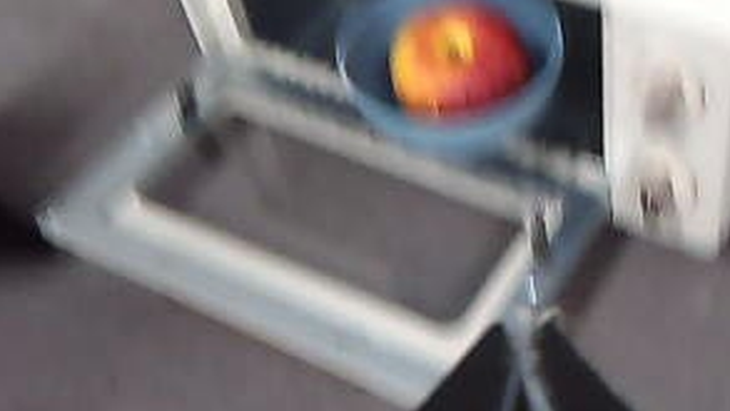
required jaw opening for the apple at [459, 61]: 6.9 centimetres.
